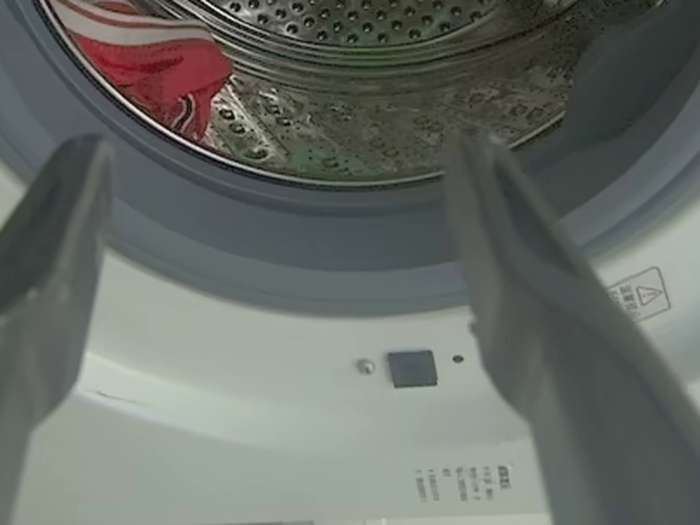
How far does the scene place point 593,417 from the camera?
0.254 feet

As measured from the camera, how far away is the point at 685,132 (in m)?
0.340

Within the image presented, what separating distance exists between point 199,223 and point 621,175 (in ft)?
0.623

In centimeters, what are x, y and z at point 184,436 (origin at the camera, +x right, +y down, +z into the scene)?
(-8.6, 8.7, 45.1)

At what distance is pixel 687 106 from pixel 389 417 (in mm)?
214

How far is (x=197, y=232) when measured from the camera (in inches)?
15.72

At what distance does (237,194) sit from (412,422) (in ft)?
0.473

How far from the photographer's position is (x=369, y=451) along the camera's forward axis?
0.451 metres

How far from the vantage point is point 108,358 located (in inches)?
17.46

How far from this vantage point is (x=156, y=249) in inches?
15.56

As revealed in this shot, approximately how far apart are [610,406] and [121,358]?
1.293ft

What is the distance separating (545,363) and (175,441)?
15.55 inches

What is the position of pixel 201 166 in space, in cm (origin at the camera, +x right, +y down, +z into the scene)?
(-7.9, -5.0, 44.2)

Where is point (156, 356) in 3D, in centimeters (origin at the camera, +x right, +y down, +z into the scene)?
(-9.9, 4.7, 44.3)

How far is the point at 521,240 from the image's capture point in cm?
9.2

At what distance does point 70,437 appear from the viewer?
45.9 cm

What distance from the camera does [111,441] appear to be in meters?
0.458
